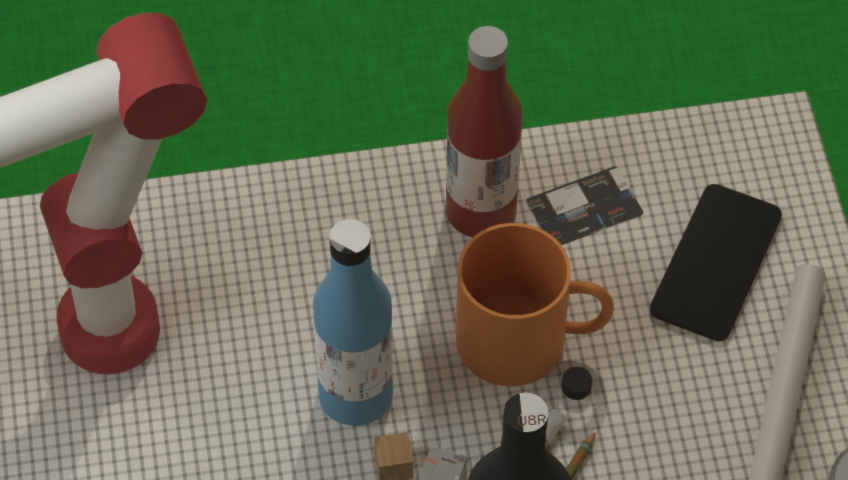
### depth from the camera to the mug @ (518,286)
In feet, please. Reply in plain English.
The picture puts the mug @ (518,286) at a depth of 7 feet.

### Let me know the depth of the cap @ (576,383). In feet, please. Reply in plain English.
From where the picture was taken, the cap @ (576,383) is about 7 feet away.

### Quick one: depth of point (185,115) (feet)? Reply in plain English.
The picture puts point (185,115) at a depth of 6 feet.

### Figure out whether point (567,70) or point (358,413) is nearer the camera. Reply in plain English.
Of point (358,413) and point (567,70), the camera is closer to point (358,413).

